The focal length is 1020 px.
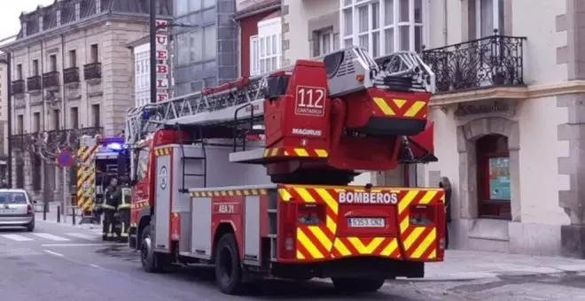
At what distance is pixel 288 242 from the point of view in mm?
12945

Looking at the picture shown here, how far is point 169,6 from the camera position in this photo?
56.1 m

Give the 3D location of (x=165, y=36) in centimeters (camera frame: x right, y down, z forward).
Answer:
(-415, -372, 3325)

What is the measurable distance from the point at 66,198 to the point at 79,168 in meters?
14.1

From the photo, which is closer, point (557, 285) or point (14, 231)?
point (557, 285)

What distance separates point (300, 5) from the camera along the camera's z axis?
2775cm

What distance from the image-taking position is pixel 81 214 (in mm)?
38156

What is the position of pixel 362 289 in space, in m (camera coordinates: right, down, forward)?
(1.04, 2.06, 15.10)

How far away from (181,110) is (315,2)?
9902 mm

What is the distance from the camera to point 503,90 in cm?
1988

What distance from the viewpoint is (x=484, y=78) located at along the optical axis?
20.4 m

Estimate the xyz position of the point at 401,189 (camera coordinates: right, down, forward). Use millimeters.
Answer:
(1475, 520, 13734)

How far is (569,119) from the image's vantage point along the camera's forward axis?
19.2 metres

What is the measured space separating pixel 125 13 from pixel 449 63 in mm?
35602

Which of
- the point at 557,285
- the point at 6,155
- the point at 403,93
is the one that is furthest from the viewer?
the point at 6,155

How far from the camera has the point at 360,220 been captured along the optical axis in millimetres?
13414

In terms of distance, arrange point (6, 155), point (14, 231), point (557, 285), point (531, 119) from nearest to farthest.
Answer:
point (557, 285) < point (531, 119) < point (14, 231) < point (6, 155)

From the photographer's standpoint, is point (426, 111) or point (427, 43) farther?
point (427, 43)

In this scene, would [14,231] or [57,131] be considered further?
[57,131]

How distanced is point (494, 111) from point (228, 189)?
835 centimetres

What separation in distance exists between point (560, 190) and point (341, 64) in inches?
307

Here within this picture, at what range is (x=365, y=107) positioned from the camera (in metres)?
13.0

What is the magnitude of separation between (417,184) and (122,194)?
795 centimetres
